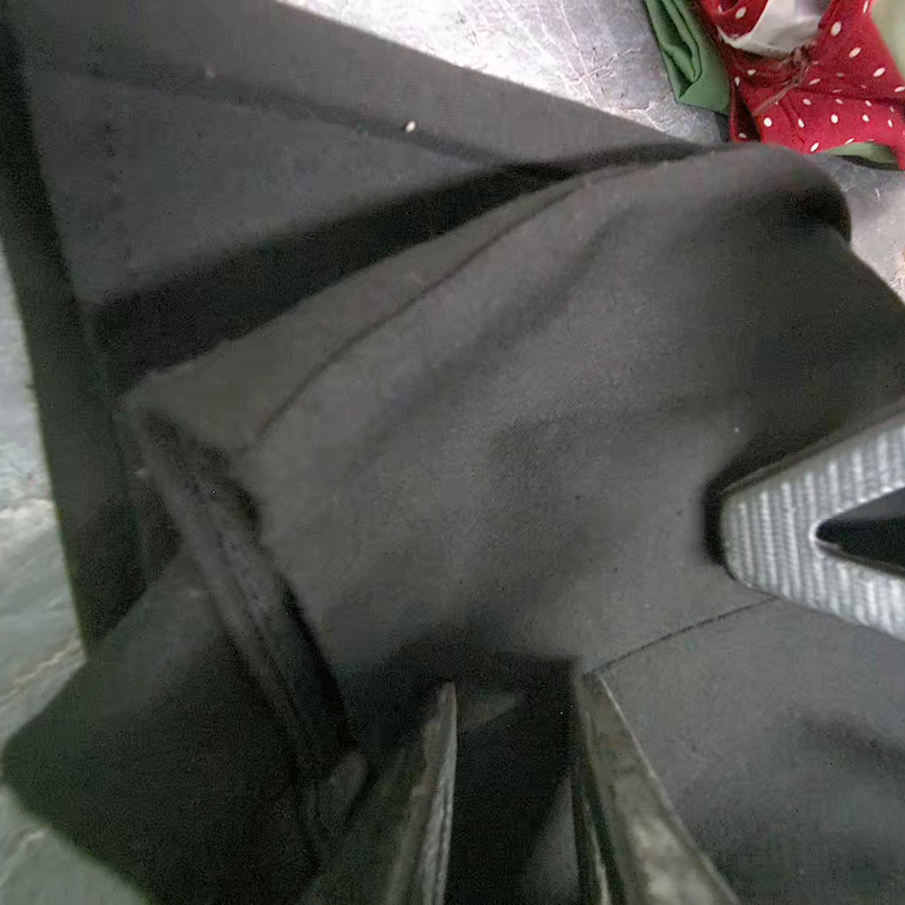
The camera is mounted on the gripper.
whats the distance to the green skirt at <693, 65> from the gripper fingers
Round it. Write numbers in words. Twenty-one centimetres
